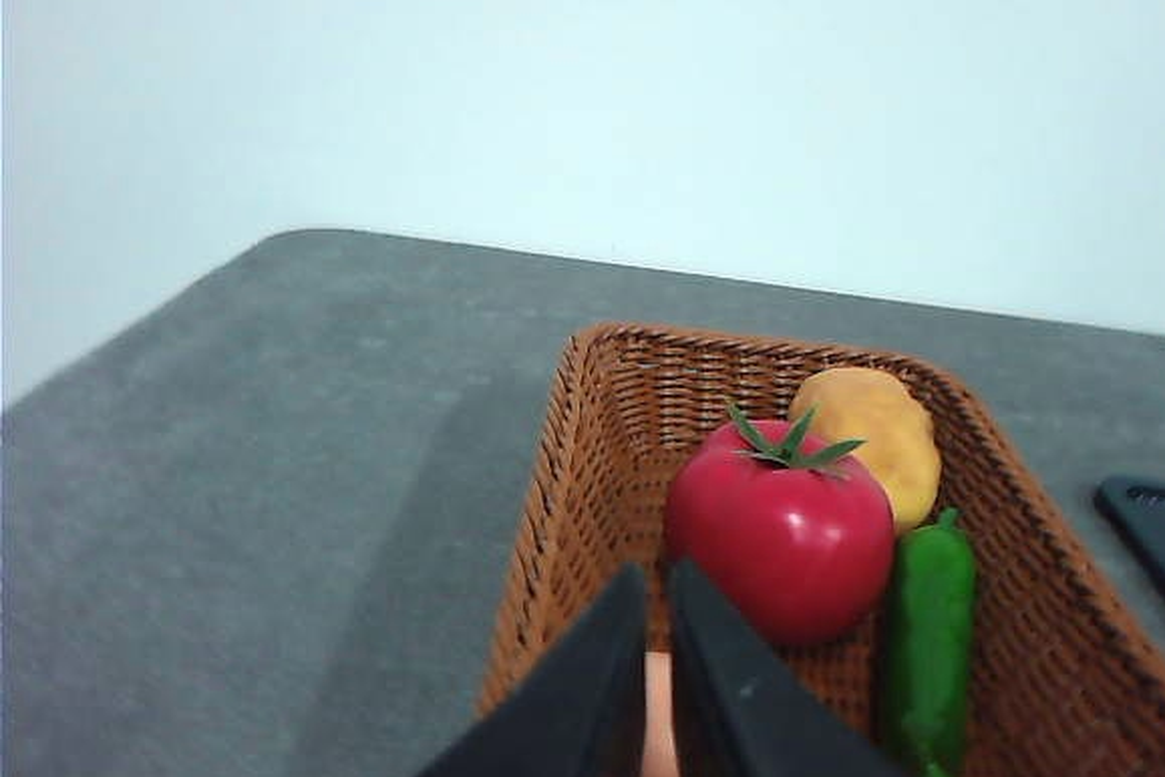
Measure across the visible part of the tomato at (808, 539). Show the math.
Real span ≈ 8.1 cm
Edge pixels: (699, 448), (878, 598)
Span in pixels = √((878 - 699)² + (598 - 448)²) = 234 px
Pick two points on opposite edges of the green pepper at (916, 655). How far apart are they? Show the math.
Real span ≈ 2.8 cm
Edge pixels: (882, 653), (969, 659)
Span in pixels = √((969 - 882)² + (659 - 653)²) = 87 px
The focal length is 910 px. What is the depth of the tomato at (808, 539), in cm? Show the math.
Depth = focal length · real span / span in pixels = 910 · 8.1 / 234 = 31.5 cm
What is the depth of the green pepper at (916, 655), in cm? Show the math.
Depth = focal length · real span / span in pixels = 910 · 2.8 / 87 = 29.3 cm
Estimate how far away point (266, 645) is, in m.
0.32
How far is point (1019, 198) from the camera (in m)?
0.71
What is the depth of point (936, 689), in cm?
29.0
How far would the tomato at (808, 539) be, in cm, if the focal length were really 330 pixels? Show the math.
Depth = focal length · real span / span in pixels = 330 · 8.1 / 234 = 11.4 cm
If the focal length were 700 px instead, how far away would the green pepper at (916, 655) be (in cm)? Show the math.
Depth = focal length · real span / span in pixels = 700 · 2.8 / 87 = 22.5 cm
